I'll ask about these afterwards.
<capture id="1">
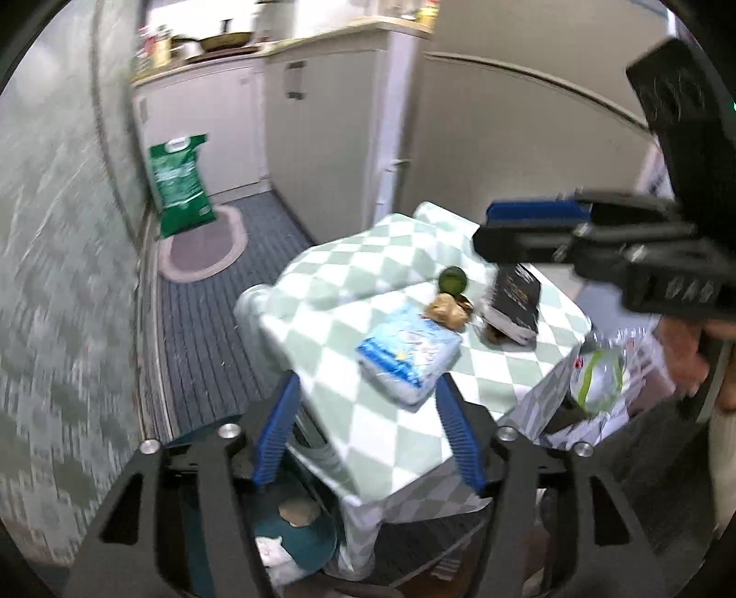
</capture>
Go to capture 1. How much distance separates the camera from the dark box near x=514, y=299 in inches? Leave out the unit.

8.8

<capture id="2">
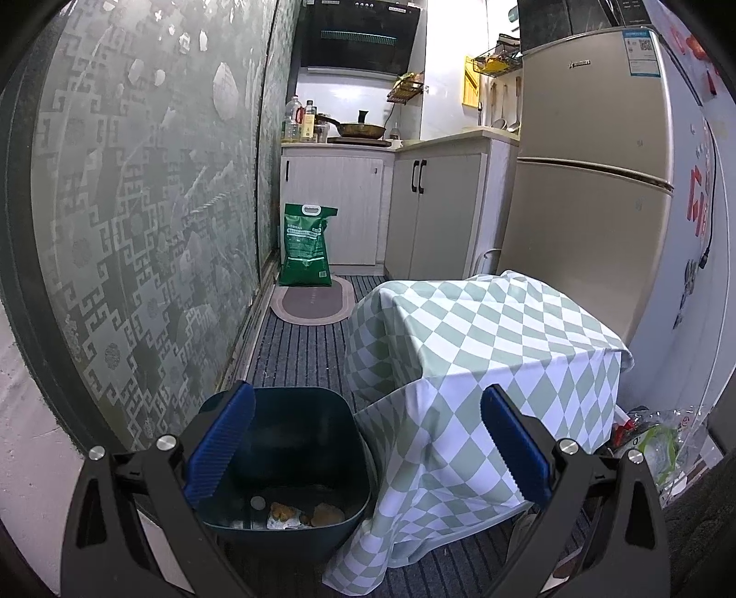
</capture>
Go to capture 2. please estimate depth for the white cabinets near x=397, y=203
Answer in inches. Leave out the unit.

51.3

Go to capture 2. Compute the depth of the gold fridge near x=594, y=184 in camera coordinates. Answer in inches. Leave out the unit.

13.0

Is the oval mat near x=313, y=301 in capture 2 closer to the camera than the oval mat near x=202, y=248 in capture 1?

no

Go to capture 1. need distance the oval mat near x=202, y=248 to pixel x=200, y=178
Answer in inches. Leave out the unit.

15.6

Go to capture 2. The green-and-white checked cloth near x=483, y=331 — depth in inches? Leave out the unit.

10.8

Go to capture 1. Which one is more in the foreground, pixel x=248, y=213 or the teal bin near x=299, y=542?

teal bin near x=299, y=542

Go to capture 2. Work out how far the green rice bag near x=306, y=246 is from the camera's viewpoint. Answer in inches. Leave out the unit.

53.9

